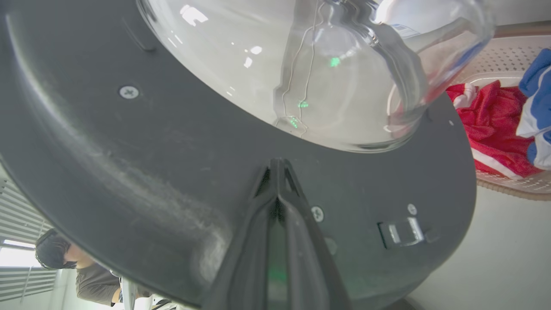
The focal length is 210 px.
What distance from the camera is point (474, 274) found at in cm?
42.6

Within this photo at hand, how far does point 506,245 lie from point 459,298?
6.05 inches

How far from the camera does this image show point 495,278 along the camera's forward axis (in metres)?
0.39

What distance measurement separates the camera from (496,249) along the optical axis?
1.315 ft

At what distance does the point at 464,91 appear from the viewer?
42.8cm

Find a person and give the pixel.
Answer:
(55, 258)

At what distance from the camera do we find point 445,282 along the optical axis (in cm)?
46.8

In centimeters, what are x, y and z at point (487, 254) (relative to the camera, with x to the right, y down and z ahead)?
(43.9, 20.7, 41.2)

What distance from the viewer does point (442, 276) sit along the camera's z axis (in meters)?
0.48

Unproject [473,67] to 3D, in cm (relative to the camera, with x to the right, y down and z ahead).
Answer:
(41.1, -17.5, 41.7)

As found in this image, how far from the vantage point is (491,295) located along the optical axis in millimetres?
392

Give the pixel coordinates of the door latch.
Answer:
(400, 232)

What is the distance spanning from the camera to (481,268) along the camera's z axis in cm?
41.7
